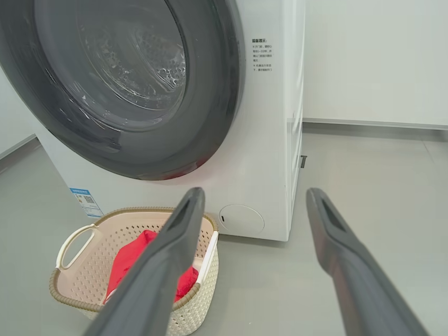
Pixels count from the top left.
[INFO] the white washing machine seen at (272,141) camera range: 17.3 inches
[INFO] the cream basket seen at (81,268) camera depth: 20.1 inches
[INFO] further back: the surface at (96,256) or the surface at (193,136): The surface at (96,256)
